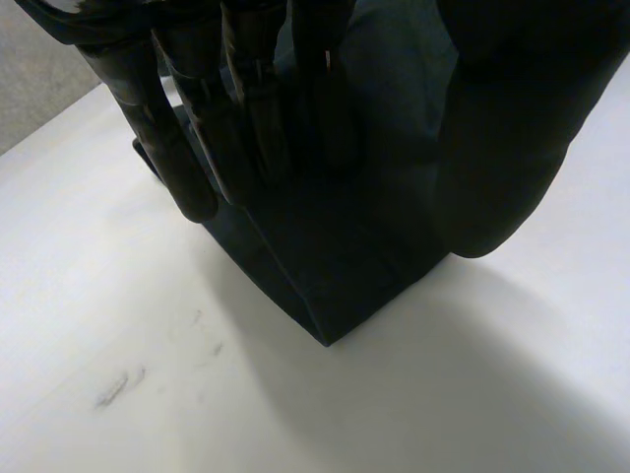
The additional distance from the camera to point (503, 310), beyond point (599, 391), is 0.023 m.
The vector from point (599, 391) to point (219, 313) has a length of 0.141 m.
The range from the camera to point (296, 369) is 0.142 m.
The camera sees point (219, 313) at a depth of 0.175 m.
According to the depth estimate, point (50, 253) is 0.274 m from the camera.
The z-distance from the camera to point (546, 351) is 0.118 m.
